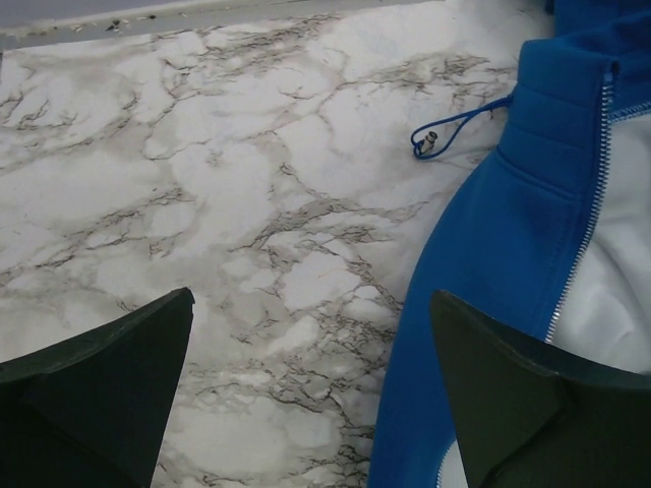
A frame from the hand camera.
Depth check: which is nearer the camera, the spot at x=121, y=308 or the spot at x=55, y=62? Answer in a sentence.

Measured from the camera, the closer of the spot at x=121, y=308 and the spot at x=55, y=62 is the spot at x=121, y=308.

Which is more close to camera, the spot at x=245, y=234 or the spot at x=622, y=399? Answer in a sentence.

Of the spot at x=622, y=399 and the spot at x=245, y=234, the one nearer the lens is the spot at x=622, y=399.

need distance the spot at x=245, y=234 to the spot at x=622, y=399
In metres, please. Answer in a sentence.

The vector from the spot at x=245, y=234 to the spot at x=622, y=399 has a length of 0.279 meters.

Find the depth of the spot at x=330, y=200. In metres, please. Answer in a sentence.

Looking through the camera, the spot at x=330, y=200 is about 0.316 meters away.

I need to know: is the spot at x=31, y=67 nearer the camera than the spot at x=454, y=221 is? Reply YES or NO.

NO.

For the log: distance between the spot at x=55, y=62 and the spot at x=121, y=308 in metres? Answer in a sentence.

The spot at x=55, y=62 and the spot at x=121, y=308 sit about 0.242 meters from each other.

